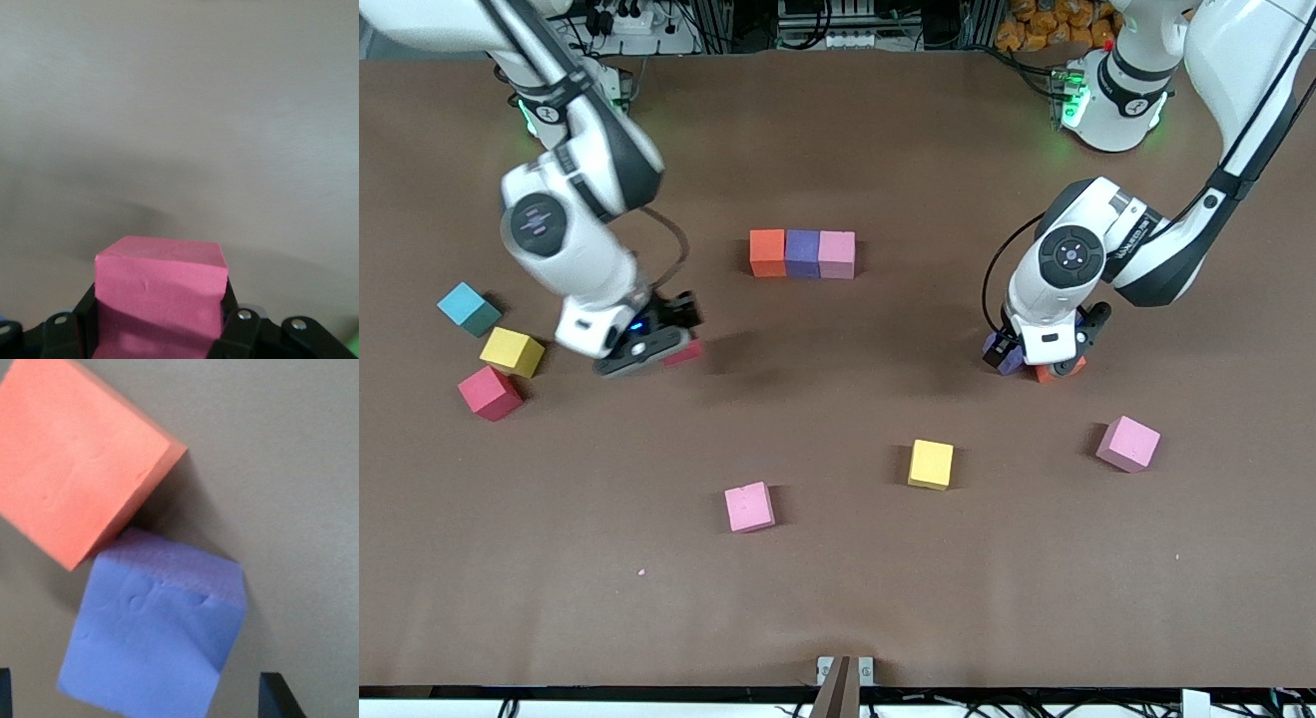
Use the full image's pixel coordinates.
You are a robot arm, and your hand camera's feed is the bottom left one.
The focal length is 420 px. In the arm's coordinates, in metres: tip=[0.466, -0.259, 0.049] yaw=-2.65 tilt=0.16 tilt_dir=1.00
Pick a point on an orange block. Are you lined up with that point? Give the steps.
Orange block: at (61, 492)
Spot straight below the gripper: (135, 694)
Offset right in the image: about -0.025 m
Offset up in the image: about 0.079 m
Image right, in the arm's axes = (cos(yaw), sin(yaw)) = (cos(-2.65), sin(-2.65)) = (-0.882, -0.472)
Image up, in the arm's axes = (-sin(yaw), cos(yaw)) = (0.472, -0.882)
Move = offset right * image right + offset up * image up = -0.025 * (-0.882, -0.472) + 0.079 * (0.472, -0.882) = (0.059, -0.058) m
Target = tip + move = (0.466, -0.259) + (0.059, -0.058) = (0.525, -0.317) m
Length of the move = sqrt(0.059^2 + (-0.058)^2) = 0.083 m
Lined up (within 0.02 m)? 0.083 >= 0.02, so no
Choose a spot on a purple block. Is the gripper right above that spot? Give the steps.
Purple block: at (155, 644)
Spot straight below the gripper: (135, 694)
Offset right in the image: about 0.008 m
Offset up in the image: about 0.022 m
Image right, in the arm's axes = (cos(yaw), sin(yaw)) = (cos(-2.65), sin(-2.65)) = (-0.882, -0.472)
Image up, in the arm's axes = (-sin(yaw), cos(yaw)) = (0.472, -0.882)
Move = offset right * image right + offset up * image up = 0.008 * (-0.882, -0.472) + 0.022 * (0.472, -0.882) = (0.003, -0.023) m
Target = tip + move = (0.466, -0.259) + (0.003, -0.023) = (0.469, -0.282) m
Length of the move = sqrt(0.003^2 + (-0.023)^2) = 0.023 m
Lined up (within 0.02 m)? 0.023 >= 0.02, so no
